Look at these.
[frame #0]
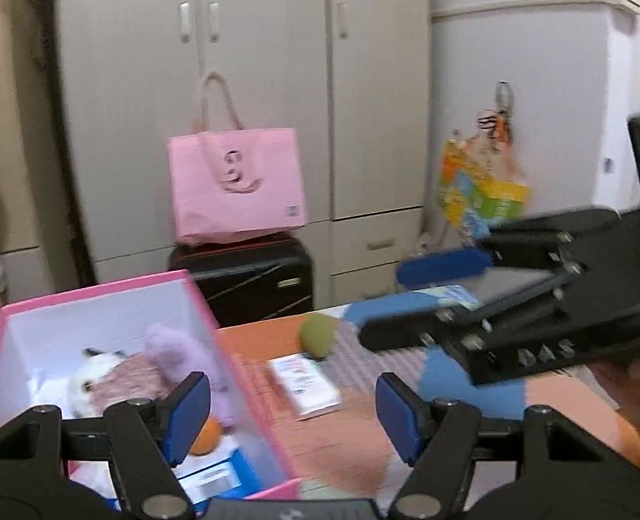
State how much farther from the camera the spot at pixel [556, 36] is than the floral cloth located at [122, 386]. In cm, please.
Around 47.0 centimetres, I think.
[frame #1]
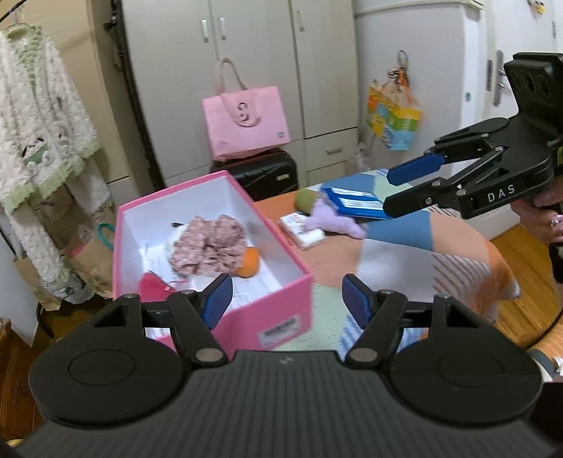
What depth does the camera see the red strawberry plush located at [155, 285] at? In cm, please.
I'd say 32.3 centimetres.
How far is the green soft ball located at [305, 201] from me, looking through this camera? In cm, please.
I'd say 50.4 centimetres.
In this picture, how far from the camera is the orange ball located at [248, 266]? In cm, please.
I'd say 37.5 centimetres.
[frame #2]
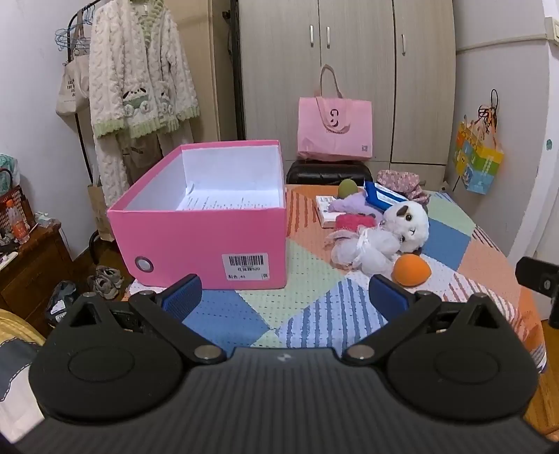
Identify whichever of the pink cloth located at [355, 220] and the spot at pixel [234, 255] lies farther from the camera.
The pink cloth located at [355, 220], I'd say.
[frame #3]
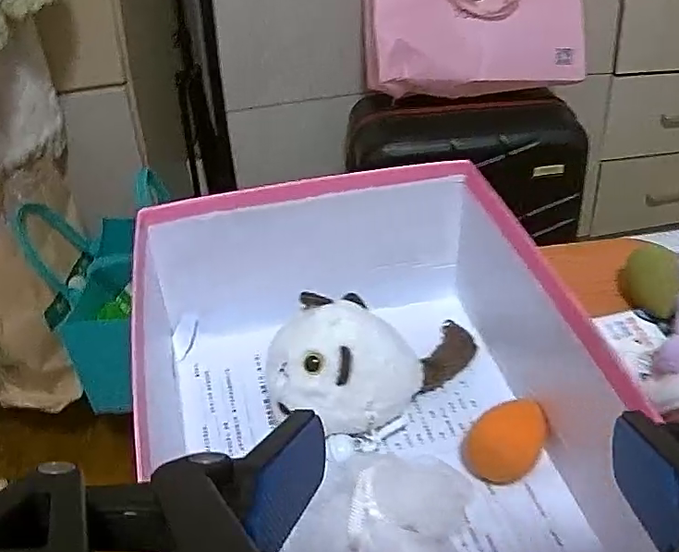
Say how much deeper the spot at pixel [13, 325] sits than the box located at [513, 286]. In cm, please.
About 61.4 centimetres.
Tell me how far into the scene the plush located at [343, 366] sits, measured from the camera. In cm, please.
It's 35.3 centimetres away.
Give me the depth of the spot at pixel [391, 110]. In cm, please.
Somewhere near 101.3 centimetres.
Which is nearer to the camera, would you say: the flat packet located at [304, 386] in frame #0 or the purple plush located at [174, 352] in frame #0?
the purple plush
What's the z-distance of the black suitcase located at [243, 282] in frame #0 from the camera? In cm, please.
About 100.2 centimetres from the camera.
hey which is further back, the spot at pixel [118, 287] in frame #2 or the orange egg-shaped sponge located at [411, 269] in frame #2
The spot at pixel [118, 287] in frame #2, I'd say.
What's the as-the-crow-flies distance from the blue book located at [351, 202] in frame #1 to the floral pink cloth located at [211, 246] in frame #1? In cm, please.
Roughly 24.9 centimetres.
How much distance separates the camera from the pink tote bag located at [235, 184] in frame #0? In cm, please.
It's about 101.6 centimetres away.
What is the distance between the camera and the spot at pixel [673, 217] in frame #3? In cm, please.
It's 139.3 centimetres away.
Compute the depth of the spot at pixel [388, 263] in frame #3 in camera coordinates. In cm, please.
I'd say 44.9 centimetres.
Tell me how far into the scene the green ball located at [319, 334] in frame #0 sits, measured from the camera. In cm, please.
48.2 centimetres or so.
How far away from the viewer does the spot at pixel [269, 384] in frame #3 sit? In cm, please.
36.9 centimetres from the camera.
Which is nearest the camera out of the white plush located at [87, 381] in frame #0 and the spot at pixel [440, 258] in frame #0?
Should be the spot at pixel [440, 258] in frame #0.
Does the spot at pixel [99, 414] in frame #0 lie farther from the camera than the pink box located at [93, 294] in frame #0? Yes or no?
no
